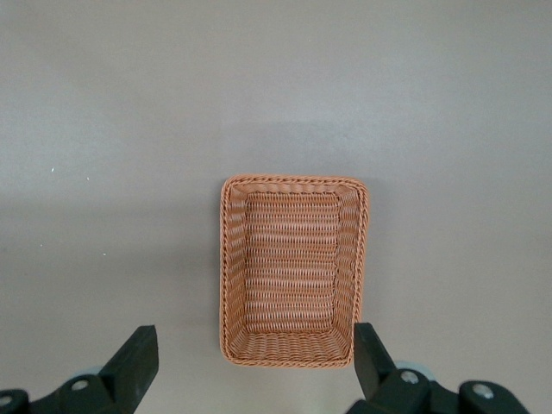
How far away from the viewer does the surface at (27, 78) sit? (in centimetres) No need to be exact.
Answer:
58
I'm trying to figure out if the surface at (524, 393) or the surface at (485, 51) is closer to the camera. Which?
Answer:
surface at (485, 51)
The basket @ (254, 348) is less than 150 centimeters from camera, true?
Answer:
yes
